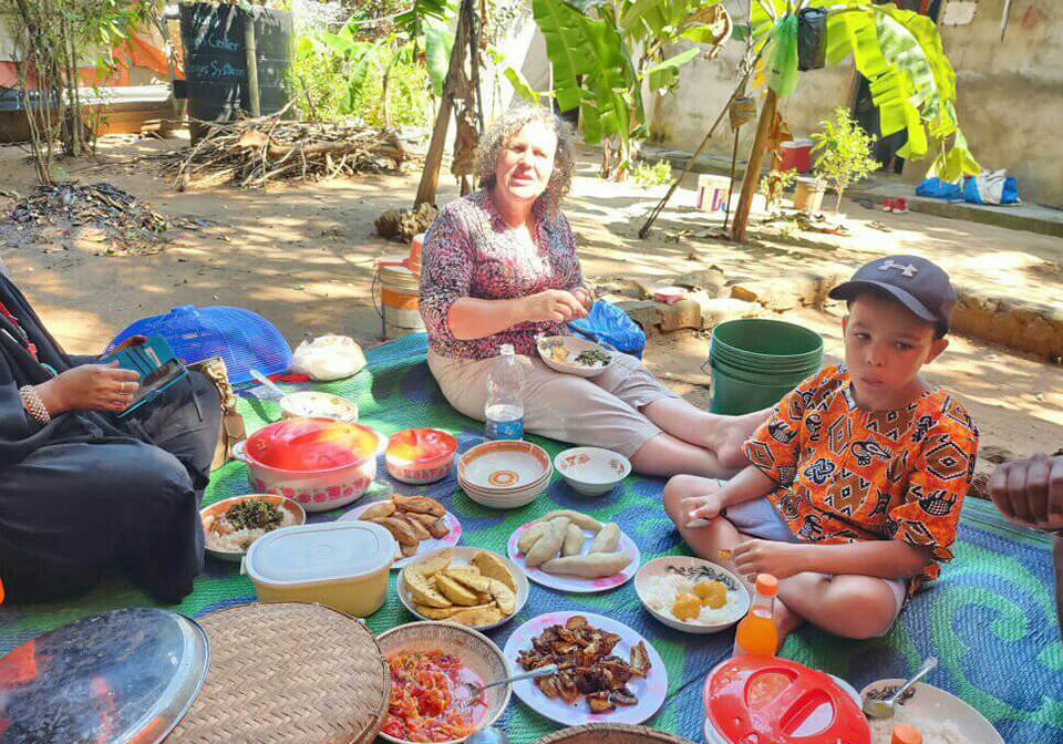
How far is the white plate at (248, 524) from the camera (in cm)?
239.3
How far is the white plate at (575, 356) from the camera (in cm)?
322.8
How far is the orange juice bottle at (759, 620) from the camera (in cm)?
169.2
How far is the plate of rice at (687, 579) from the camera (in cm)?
216.2
